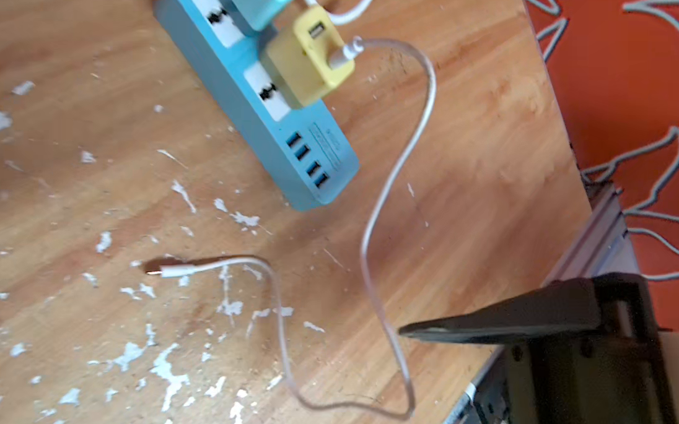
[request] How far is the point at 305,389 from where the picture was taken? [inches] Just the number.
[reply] 11.4
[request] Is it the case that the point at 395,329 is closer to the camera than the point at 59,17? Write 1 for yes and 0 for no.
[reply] 0
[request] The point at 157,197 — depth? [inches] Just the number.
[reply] 9.5
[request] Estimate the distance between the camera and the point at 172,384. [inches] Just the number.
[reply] 9.2
